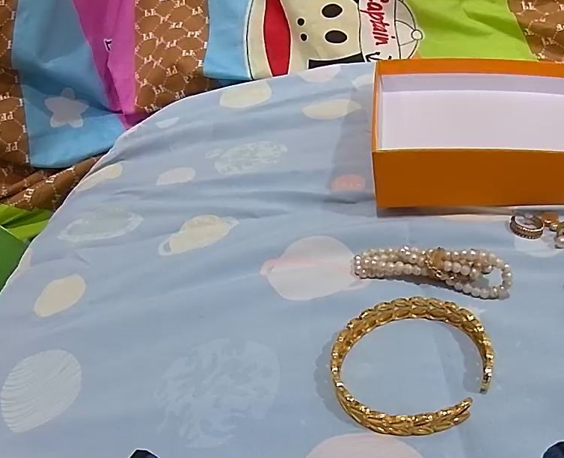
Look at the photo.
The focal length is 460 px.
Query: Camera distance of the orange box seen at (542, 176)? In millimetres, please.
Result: approx. 200 millimetres
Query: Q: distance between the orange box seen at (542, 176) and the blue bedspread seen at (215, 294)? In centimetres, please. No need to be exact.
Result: approx. 17 centimetres
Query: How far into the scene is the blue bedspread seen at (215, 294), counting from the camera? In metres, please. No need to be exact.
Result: approx. 0.21 metres
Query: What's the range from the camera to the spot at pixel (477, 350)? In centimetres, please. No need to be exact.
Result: approx. 15 centimetres
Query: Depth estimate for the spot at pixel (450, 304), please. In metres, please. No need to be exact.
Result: approx. 0.16 metres
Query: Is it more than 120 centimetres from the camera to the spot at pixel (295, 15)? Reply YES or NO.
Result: NO
